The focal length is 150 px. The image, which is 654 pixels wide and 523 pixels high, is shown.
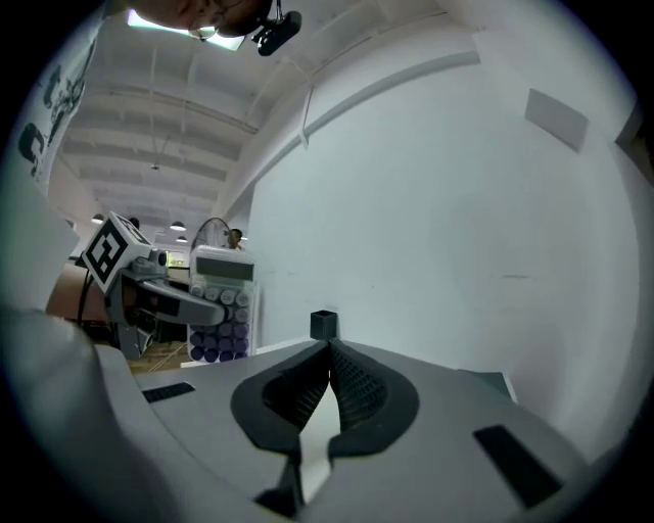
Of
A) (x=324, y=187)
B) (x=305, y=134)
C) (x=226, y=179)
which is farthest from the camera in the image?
(x=226, y=179)

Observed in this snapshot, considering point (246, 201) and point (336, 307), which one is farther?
point (246, 201)

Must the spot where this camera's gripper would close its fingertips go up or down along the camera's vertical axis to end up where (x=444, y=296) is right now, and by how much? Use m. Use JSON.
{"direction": "down", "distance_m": 0.061}

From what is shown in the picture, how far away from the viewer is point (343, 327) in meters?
0.67

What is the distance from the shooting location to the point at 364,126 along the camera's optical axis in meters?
0.69

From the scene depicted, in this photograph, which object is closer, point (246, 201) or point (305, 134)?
point (305, 134)

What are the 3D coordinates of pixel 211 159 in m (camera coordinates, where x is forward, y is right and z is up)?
(2.838, -2.875, 2.482)

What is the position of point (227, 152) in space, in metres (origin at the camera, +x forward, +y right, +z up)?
(2.691, -2.277, 2.445)

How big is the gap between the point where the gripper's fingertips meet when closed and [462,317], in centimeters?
50.8

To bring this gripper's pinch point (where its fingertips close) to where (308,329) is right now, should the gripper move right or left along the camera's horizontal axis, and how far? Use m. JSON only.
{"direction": "left", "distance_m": 0.108}

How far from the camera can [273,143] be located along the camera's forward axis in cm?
145.0

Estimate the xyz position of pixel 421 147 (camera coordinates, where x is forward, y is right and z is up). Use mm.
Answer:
(488, 379, 461)

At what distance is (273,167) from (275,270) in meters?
1.14

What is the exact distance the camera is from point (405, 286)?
0.51 metres

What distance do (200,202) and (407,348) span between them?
20.174 feet

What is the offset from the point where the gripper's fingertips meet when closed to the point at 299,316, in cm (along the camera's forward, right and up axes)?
(78.8, -16.5, -28.1)

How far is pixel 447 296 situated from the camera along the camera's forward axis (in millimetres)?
411

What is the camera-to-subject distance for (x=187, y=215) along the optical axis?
4117 millimetres

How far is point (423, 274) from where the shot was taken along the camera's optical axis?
1.548 feet

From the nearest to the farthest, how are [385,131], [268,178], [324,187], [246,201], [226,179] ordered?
[385,131] → [324,187] → [268,178] → [246,201] → [226,179]

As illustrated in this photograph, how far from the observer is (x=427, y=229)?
473 millimetres

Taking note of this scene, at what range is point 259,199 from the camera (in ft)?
5.24

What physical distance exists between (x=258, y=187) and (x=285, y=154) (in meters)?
0.62

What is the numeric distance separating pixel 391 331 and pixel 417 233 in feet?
1.21

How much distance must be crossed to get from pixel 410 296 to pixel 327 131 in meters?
1.15

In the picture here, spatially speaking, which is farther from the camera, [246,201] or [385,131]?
[246,201]

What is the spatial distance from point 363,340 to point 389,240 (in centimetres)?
42.3
